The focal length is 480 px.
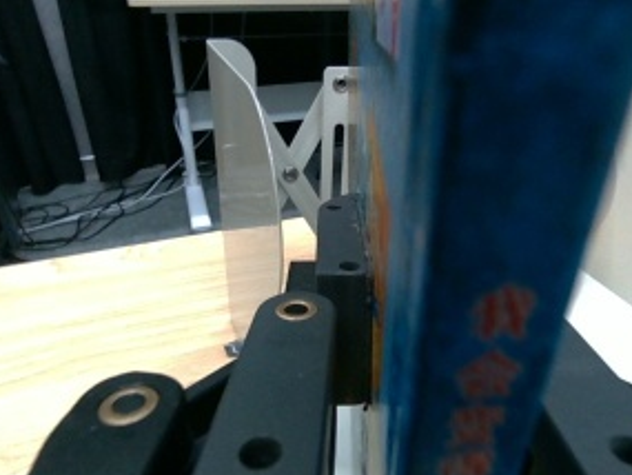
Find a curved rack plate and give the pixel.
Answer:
(249,183)

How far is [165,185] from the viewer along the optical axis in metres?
1.934

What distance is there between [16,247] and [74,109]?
62.8cm

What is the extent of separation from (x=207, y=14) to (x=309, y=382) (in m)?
1.996

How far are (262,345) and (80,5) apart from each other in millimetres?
1923

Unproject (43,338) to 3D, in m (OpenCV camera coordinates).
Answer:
(-0.168, 0.063, 0.307)

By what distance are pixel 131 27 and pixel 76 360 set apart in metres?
1.752

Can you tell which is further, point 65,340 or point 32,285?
point 32,285

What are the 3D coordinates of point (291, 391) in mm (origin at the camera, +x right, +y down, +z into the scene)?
(-3, 19, 60)

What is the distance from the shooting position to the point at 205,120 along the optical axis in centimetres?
179.6

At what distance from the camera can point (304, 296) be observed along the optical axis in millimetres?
82

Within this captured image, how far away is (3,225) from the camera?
1.396m

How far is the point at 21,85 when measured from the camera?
5.529ft

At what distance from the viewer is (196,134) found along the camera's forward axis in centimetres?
191.8

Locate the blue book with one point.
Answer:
(497, 238)

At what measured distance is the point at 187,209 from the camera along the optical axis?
5.787ft

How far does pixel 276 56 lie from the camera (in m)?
2.025

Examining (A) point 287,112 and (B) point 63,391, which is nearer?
(B) point 63,391
